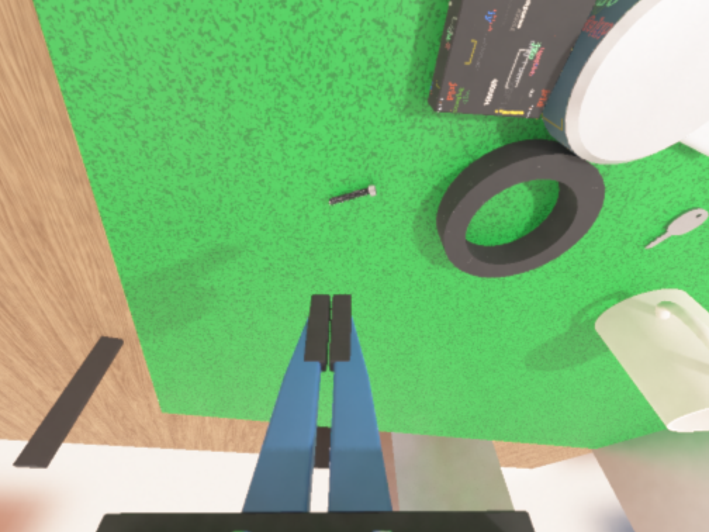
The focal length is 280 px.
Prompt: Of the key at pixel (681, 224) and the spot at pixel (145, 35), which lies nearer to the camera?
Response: The spot at pixel (145, 35).

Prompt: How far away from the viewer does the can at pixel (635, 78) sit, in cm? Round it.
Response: 13 centimetres.

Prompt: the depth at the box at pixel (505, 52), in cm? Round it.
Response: 14 centimetres.

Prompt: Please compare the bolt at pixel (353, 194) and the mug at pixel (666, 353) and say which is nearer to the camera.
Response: The bolt.

